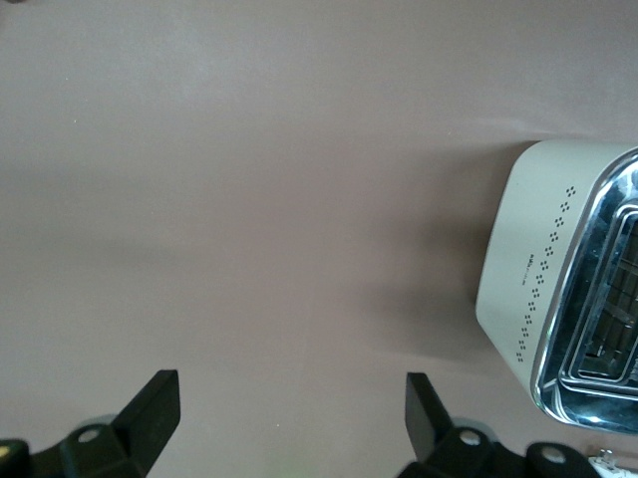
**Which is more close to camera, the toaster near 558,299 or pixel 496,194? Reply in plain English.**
Measured from the camera, the closer of the toaster near 558,299 and pixel 496,194 is the toaster near 558,299.

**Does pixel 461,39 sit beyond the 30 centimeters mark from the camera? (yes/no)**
yes

